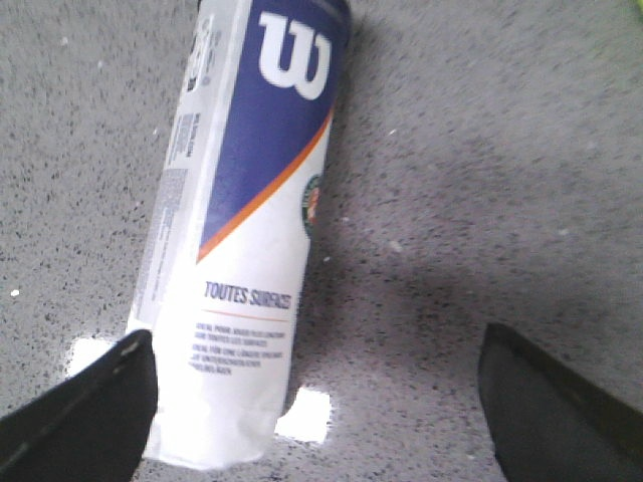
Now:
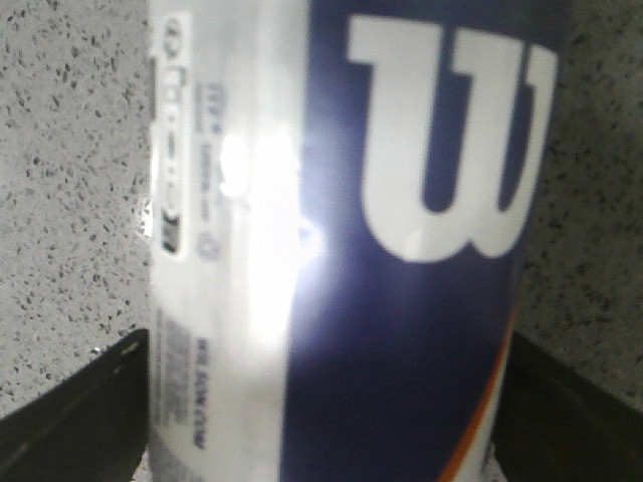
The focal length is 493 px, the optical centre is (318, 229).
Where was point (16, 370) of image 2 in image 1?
[59, 247]
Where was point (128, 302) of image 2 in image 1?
[142, 201]
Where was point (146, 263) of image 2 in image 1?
[157, 178]
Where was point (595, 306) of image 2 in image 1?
[389, 193]
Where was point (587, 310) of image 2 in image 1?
[385, 195]
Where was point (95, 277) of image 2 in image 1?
[125, 187]
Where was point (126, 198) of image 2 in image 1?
[151, 143]
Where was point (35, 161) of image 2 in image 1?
[102, 123]
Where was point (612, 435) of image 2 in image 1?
on the gripper
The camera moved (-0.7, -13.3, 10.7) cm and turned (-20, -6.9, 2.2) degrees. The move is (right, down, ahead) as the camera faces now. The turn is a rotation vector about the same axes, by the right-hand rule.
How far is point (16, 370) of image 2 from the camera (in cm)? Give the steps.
Same point in image 1: (59, 247)
Lens distortion: small
Corrected for the turn = (59, 247) rotated by (20, 6.9, -2.2) degrees = (119, 82)
Shift in y = 82 − 370 = -288 px
Pixels from centre = 82 − 229 = -147 px
Depth = (focal length × move down − pixels from centre × move ahead) ÷ shift = (493 × (-13.3) − (-147) × 10.7) ÷ (-288) = (-6556.9 − (-1572.9)) ÷ (-288) = -4984 ÷ (-288) = 17.3 cm
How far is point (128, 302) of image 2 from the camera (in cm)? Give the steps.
Same point in image 1: (142, 201)
Lens distortion: small
Corrected for the turn = (142, 201) rotated by (20, 6.9, -2.2) degrees = (191, 28)
Shift in y = 28 − 302 = -274 px
Pixels from centre = 28 − 229 = -201 px
Depth = (focal length × move down − pixels from centre × move ahead) ÷ shift = (493 × (-13.3) − (-201) × 10.7) ÷ (-274) = (-6556.9 − (-2150.7)) ÷ (-274) = -4406.2 ÷ (-274) = 16.1 cm
